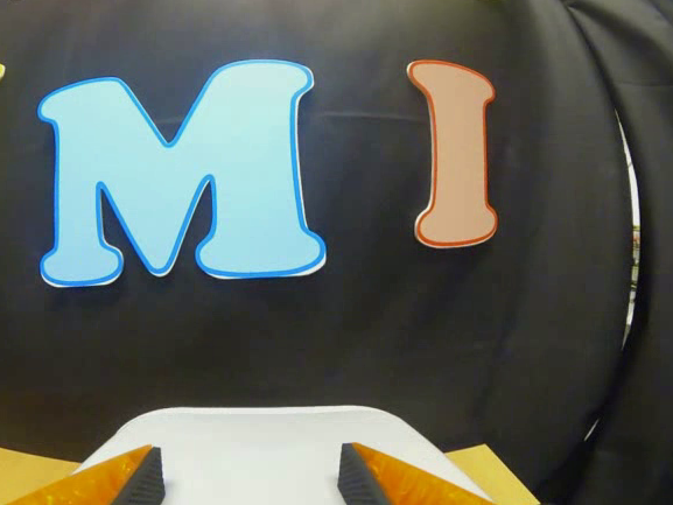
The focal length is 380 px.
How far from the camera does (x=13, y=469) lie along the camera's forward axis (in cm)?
30.2

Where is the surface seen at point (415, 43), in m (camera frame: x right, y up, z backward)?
(0.128, 0.326, -0.427)

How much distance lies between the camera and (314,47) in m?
0.395

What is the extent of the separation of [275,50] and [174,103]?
143 millimetres

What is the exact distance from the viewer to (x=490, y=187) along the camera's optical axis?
488mm

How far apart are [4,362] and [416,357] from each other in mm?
588

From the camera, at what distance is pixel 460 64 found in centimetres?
44.6

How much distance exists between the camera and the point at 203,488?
0.439 feet

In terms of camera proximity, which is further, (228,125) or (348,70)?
(348,70)

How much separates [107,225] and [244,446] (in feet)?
1.008

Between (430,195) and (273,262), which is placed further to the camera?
(430,195)

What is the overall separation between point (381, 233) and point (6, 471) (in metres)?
0.687

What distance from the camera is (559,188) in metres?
0.507

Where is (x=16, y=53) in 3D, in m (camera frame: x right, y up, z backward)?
(-0.400, 0.344, -0.289)

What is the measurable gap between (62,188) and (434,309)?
50.0 cm

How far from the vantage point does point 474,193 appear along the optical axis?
0.475 metres

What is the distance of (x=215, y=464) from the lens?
0.521ft

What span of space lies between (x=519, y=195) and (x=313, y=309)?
0.363 m

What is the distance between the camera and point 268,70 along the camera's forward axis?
377 millimetres

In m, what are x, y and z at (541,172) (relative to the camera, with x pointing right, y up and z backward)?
(0.329, 0.149, -0.505)
